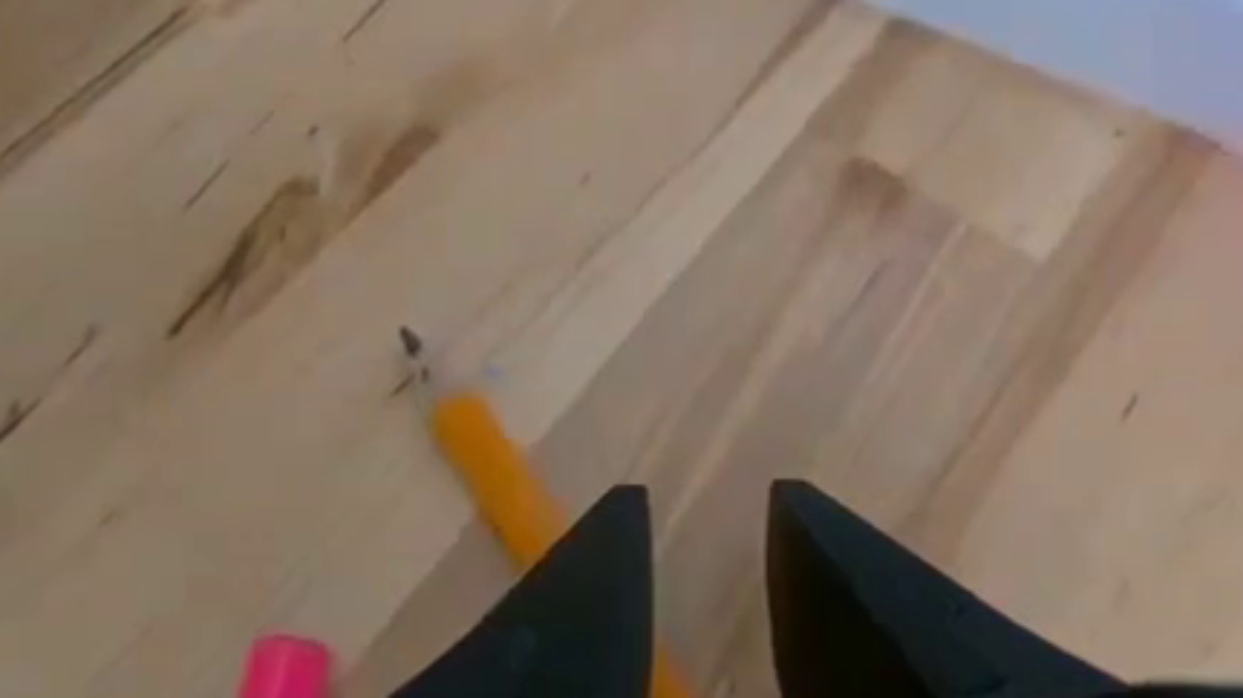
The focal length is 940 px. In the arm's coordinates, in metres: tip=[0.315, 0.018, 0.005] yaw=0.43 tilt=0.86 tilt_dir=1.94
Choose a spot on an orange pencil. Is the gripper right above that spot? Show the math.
Orange pencil: pixel (537, 517)
Spot straight below the gripper: (687, 554)
Gap right in the image ≈ -0.019 m
Gap up in the image ≈ 0.003 m
Image right, in the arm's axes = (cos(yaw), sin(yaw)) = (cos(0.43), sin(0.43)) = (0.909, 0.417)
Image up, in the arm's axes = (-sin(yaw), cos(yaw)) = (-0.417, 0.909)
Move = gap right * image right + gap up * image up = -0.019 * (0.909, 0.417) + 0.003 * (-0.417, 0.909) = (-0.019, -0.005) m
New position = tip + move = (0.315, 0.018) + (-0.019, -0.005) = (0.296, 0.013) m
Length of the move = sqrt((-0.019)^2 + (-0.005)^2) = 0.01965 m
Lined up (within 0.02 m)? 0.01965 < 0.02, so yes
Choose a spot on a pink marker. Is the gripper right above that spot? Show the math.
Pink marker: pixel (278, 676)
Spot straight below the gripper: (687, 554)
Gap right in the image ≈ -0.049 m
Gap up in the image ≈ -0.016 m
Image right, in the arm's axes = (cos(yaw), sin(yaw)) = (cos(0.43), sin(0.43)) = (0.909, 0.417)
Image up, in the arm's axes = (-sin(yaw), cos(yaw)) = (-0.417, 0.909)
Move = gap right * image right + gap up * image up = -0.049 * (0.909, 0.417) + (-0.016) * (-0.417, 0.909) = (-0.038, -0.035) m
New position = tip + move = (0.315, 0.018) + (-0.038, -0.035) = (0.277, -0.017) m
Length of the move = sqrt((-0.038)^2 + (-0.035)^2) = 0.052 m
Lined up (within 0.02 m)? 0.052 >= 0.02, so no
